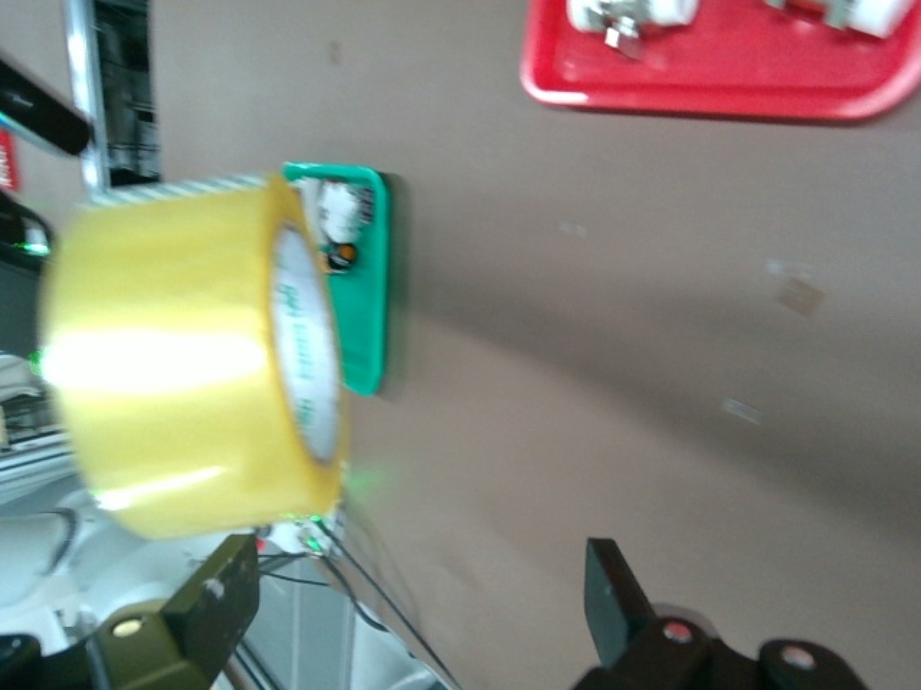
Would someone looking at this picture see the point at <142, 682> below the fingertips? yes
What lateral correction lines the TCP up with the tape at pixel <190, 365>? 6.2 centimetres to the left
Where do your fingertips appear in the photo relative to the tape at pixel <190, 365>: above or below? below
